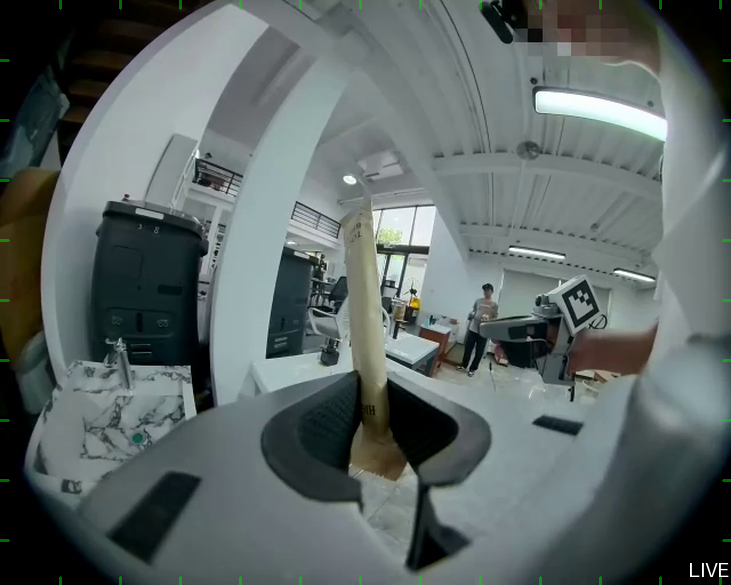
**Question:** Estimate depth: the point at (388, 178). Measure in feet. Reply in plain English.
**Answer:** Its depth is about 18.1 feet.

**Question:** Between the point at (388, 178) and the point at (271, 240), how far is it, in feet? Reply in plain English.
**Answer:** Approximately 20.8 feet.

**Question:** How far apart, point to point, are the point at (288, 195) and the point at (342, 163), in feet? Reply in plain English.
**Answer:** 19.5 feet or so.

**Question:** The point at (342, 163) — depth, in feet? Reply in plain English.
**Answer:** I'd estimate 16.5 feet.

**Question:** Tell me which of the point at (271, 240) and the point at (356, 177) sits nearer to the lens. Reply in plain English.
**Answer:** Should be the point at (271, 240).

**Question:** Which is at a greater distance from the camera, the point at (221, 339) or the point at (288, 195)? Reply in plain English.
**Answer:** The more distant is the point at (288, 195).

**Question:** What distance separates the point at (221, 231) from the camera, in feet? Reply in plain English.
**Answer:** The camera is 12.6 feet from the point at (221, 231).

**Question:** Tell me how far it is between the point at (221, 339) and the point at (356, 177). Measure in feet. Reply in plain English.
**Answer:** Best guess: 21.4 feet.

